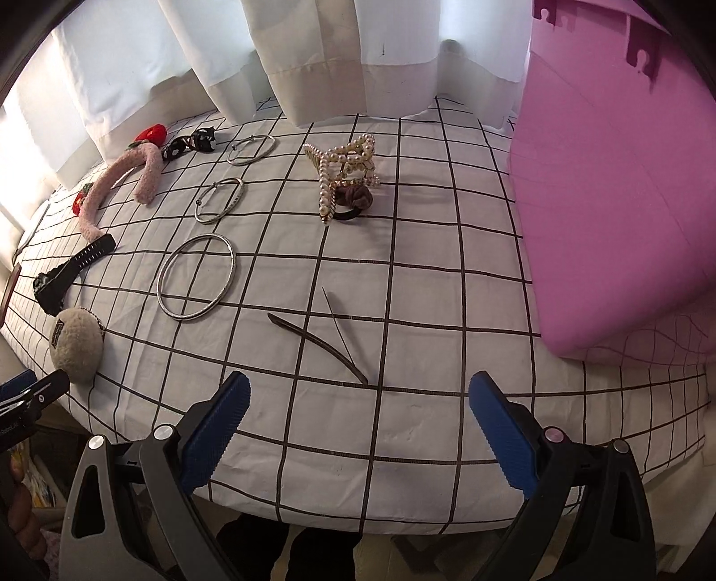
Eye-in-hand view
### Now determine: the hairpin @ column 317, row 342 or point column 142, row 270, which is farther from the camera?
point column 142, row 270

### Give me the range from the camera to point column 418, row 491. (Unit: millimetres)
115 millimetres

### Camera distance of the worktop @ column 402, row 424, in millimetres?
132 millimetres

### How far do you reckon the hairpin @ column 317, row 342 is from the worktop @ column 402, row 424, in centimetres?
6.4 centimetres

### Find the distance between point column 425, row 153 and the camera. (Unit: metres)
0.217 metres

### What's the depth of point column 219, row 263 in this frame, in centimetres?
17.8 centimetres

